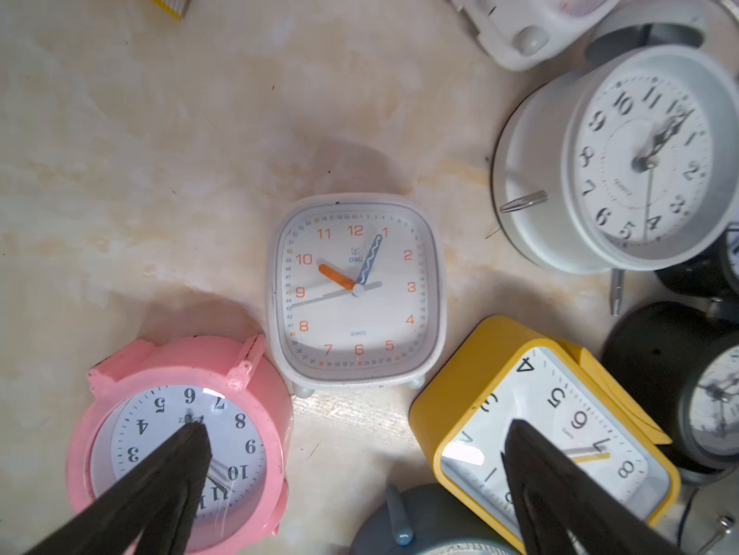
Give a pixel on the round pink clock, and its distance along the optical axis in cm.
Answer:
(228, 432), 16.2 cm

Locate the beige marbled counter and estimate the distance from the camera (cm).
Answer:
(96, 168), 15.9 cm

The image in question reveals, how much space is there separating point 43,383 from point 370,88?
0.818 ft

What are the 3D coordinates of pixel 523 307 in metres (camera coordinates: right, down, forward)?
(0.102, 0.018, 0.216)

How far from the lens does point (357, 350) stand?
0.517 feet

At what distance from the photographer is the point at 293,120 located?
0.571ft

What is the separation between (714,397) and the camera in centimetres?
20.0

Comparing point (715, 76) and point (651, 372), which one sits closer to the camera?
point (715, 76)

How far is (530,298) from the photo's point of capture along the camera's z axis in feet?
0.708

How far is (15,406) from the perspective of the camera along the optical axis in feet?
0.554

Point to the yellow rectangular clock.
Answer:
[552, 433]

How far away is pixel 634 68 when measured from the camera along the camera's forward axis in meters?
0.157

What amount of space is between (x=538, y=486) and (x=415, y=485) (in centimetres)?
16.6

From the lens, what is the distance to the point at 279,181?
0.177 m

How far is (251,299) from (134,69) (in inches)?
5.23

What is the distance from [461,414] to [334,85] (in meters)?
0.186

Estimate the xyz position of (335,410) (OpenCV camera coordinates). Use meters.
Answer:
(-0.023, 0.080, 0.202)

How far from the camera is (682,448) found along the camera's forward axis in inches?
7.85

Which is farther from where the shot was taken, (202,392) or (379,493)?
(379,493)

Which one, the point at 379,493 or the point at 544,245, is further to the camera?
the point at 379,493
